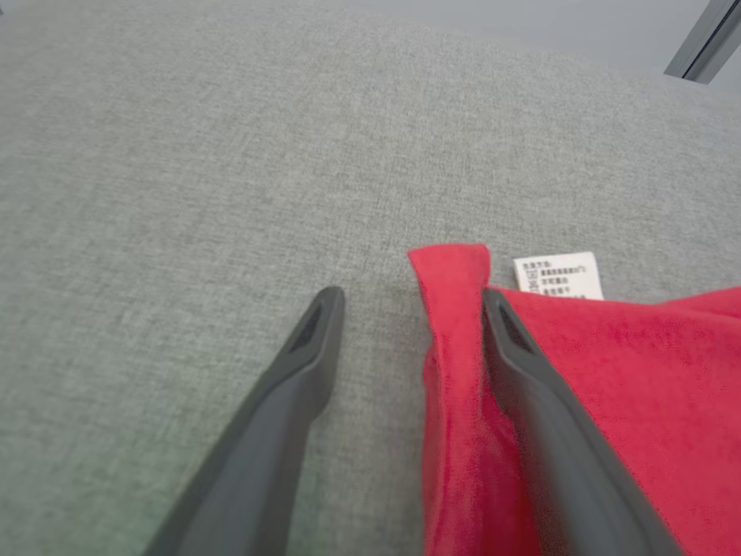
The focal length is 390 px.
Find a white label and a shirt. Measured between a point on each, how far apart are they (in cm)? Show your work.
White label: pixel (559, 275), depth ≈ 12.4 cm
Shirt: pixel (707, 395), depth ≈ 10.3 cm
Offset in the image plane ≈ 4.7 cm
Depth offset = 12.4 - 10.3 = 2.1 cm
Distance = sqrt(offset in the image plane^2 + depth offset^2) = sqrt(4.7^2 + 2.1^2) = 5.1 cm
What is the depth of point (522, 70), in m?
0.211
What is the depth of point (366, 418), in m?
0.094
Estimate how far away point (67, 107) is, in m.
0.150
